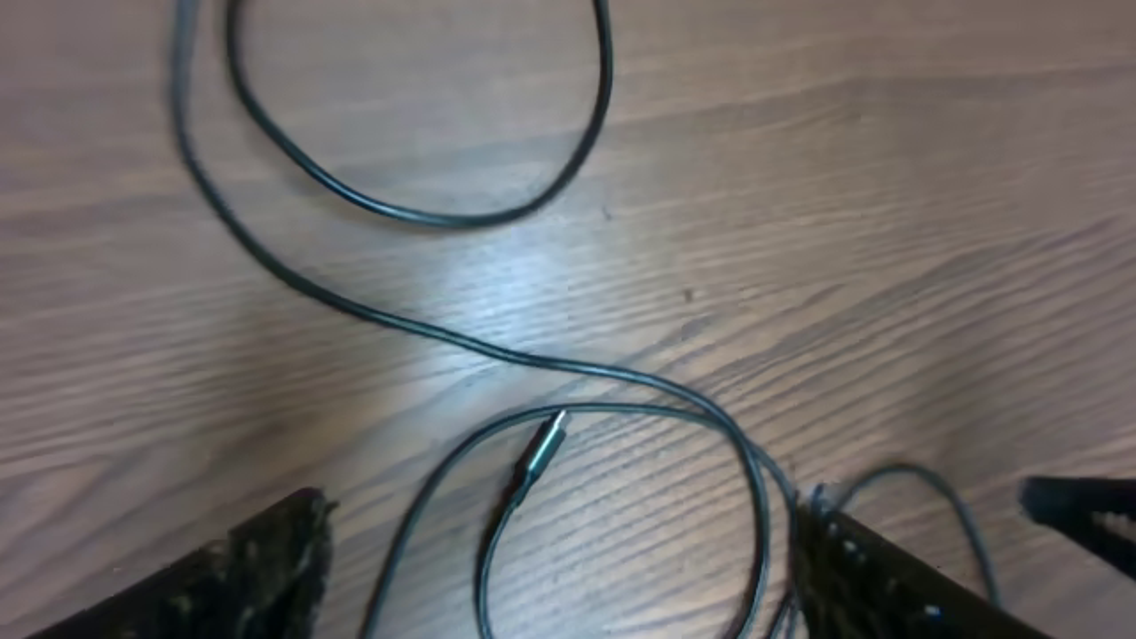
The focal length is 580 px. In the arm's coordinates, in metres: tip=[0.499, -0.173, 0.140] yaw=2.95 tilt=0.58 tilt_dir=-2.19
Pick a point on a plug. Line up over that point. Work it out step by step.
Plug: at (542, 444)
Going straight down, the gripper lands at: (473, 425)
Offset right in the picture ≈ 0.028 m
Offset up in the picture ≈ -0.008 m
Picture right, in the arm's axes = (cos(yaw), sin(yaw)) = (cos(2.95), sin(2.95)) = (-0.982, 0.190)
Picture up, in the arm's axes = (-sin(yaw), cos(yaw)) = (-0.190, -0.982)
Move = offset right × picture right + offset up × picture up = 0.028 × (-0.982, 0.190) + (-0.008) × (-0.190, -0.982) = (-0.026, 0.013) m
Target = tip + move = (0.499, -0.173) + (-0.026, 0.013) = (0.473, -0.160) m
Distance to move = √((-0.026)² + 0.013²) = 0.029 m
Lined up already (within 0.02 m)? 0.029 ≥ 0.02, so no
